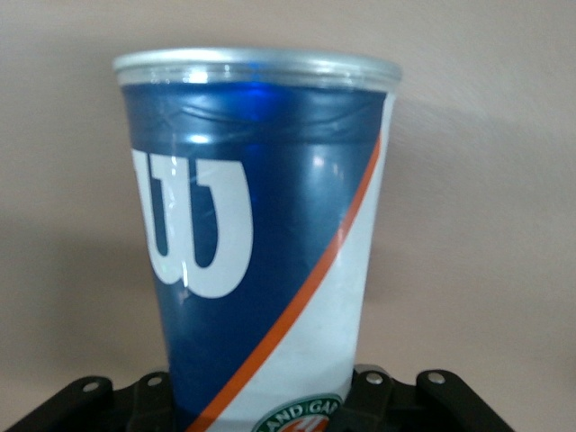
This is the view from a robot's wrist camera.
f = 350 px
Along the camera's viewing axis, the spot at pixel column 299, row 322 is 9 cm out.
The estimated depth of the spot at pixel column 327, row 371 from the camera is 10 cm.
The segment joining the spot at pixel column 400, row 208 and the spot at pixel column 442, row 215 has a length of 2 cm.
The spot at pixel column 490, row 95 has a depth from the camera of 16 cm.
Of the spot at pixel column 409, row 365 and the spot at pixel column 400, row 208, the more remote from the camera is the spot at pixel column 409, row 365.
